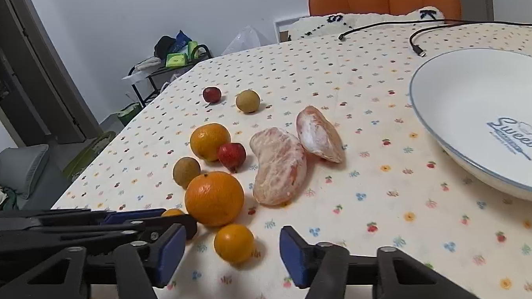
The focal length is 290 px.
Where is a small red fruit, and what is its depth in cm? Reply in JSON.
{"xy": [230, 154], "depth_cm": 25.1}
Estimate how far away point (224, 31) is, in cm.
178.0
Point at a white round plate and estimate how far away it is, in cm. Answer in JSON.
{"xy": [475, 99], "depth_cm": 19.7}
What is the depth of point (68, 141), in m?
2.910
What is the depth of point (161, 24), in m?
1.888
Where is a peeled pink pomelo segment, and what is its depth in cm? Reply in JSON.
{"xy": [278, 150], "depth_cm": 23.1}
